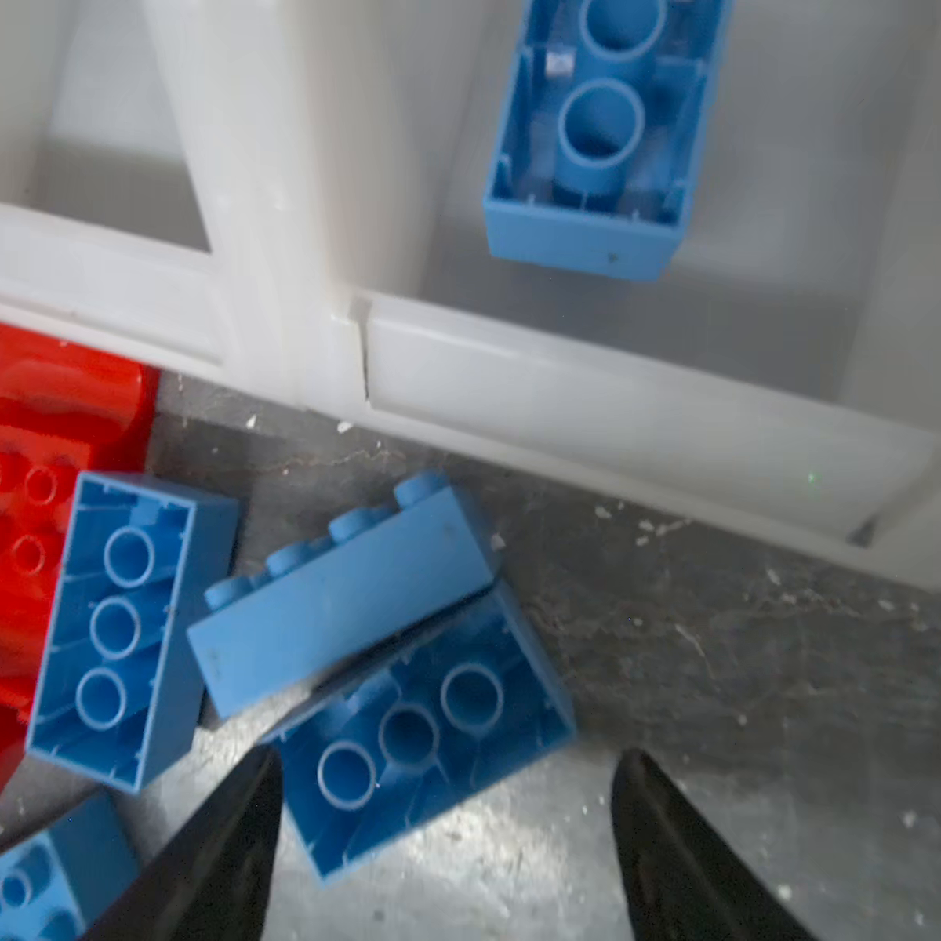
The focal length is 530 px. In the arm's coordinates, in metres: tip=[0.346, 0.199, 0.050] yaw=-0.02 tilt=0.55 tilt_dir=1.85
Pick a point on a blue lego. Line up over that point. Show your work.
Blue lego: at (55, 880)
Going straight down, the gripper lands at: (457, 739)
Offset right in the image ≈ -0.100 m
Offset up in the image ≈ -0.041 m
Image right, in the arm's axes = (cos(yaw), sin(yaw)) = (cos(-0.02), sin(-0.02)) = (1.000, -0.020)
Image up, in the arm's axes = (-sin(yaw), cos(yaw)) = (0.020, 1.000)
Move = offset right × image right + offset up × image up = -0.100 × (1.000, -0.020) + (-0.041) × (0.020, 1.000) = (-0.101, -0.039) m
Goal = tip + move = (0.346, 0.199) + (-0.101, -0.039) = (0.245, 0.160) m
Distance to move = √((-0.101)² + (-0.039)²) = 0.108 m
Lined up to begin with (within 0.02 m)? 0.108 ≥ 0.02, so no
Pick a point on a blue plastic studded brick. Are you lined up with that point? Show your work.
Blue plastic studded brick: at (149, 546)
Going straight down, the gripper lands at: (457, 739)
Offset right in the image ≈ -0.073 m
Offset up in the image ≈ 0.036 m
Image right, in the arm's axes = (cos(yaw), sin(yaw)) = (cos(-0.02), sin(-0.02)) = (1.000, -0.020)
Image up, in the arm's axes = (-sin(yaw), cos(yaw)) = (0.020, 1.000)
Move = offset right × image right + offset up × image up = -0.073 × (1.000, -0.020) + 0.036 × (0.020, 1.000) = (-0.072, 0.037) m
Goal = tip + move = (0.346, 0.199) + (-0.072, 0.037) = (0.274, 0.236) m
Distance to move = √((-0.072)² + 0.037²) = 0.081 m
Lined up (within 0.02 m)? 0.081 ≥ 0.02, so no
